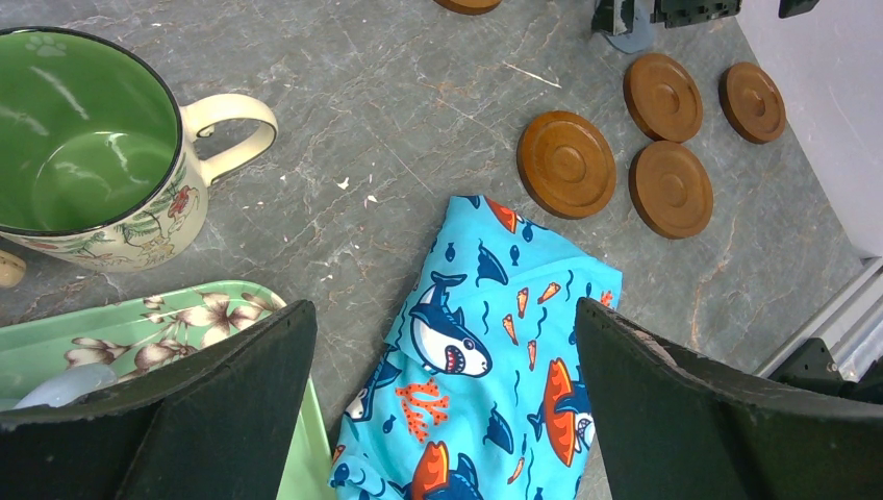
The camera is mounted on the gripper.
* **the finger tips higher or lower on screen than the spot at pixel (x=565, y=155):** lower
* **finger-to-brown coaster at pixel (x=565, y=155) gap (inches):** 13.1
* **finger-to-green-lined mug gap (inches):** 10.8
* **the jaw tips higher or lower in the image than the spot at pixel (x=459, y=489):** higher
